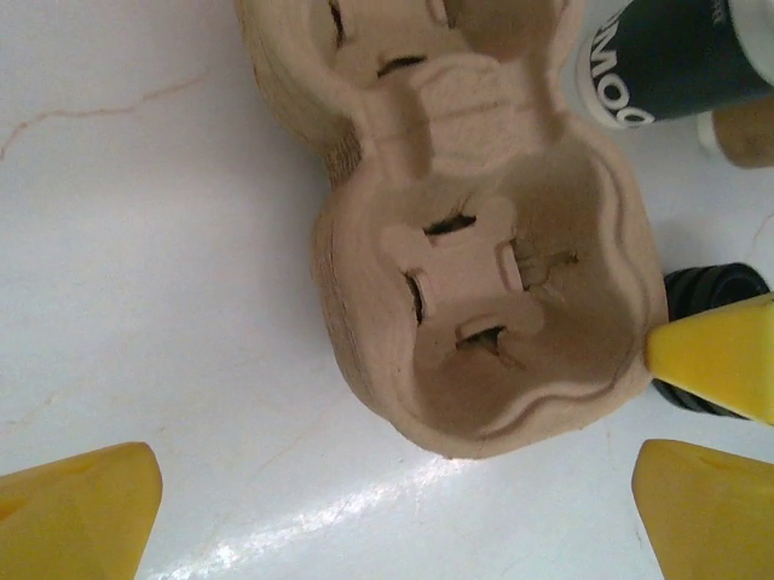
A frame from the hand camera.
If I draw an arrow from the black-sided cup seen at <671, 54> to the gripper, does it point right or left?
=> left
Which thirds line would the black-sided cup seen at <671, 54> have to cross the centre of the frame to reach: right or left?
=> left
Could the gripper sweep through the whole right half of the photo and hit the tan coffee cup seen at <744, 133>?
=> yes
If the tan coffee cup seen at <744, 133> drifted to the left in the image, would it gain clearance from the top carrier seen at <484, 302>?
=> no
